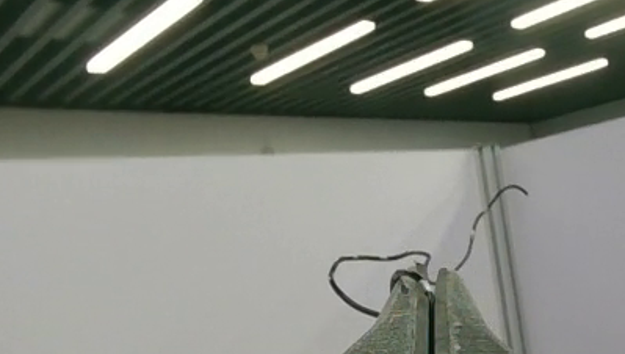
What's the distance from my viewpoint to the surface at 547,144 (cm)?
Depth: 97.4 cm.
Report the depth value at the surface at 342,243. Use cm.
Maybe 89.1 cm.
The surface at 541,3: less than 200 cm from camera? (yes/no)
No.
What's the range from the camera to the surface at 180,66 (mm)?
About 3627 mm from the camera.
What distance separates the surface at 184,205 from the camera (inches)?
31.6 in from the camera.
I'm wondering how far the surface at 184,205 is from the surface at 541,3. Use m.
My estimate is 2.886 m.
